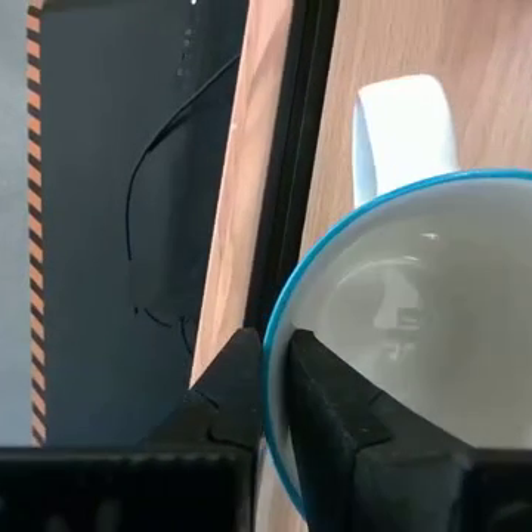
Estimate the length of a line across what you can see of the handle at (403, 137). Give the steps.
True span ≈ 2.3 cm
Edges: (354, 145), (453, 131)
Span in pixels = sqrt((453 - 354)^2 + (145 - 131)^2) = 100 px
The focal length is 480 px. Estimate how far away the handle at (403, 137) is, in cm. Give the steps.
Distance from the camera = focal length * true span / span in pixels = 480 * 2.3 / 100 = 11.0 cm
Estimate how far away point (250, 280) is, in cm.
23.1
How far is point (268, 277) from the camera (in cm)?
22.2
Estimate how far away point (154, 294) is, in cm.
66.8
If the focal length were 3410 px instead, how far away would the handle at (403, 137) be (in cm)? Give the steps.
Distance from the camera = focal length * true span / span in pixels = 3410 * 2.3 / 100 = 78.4 cm
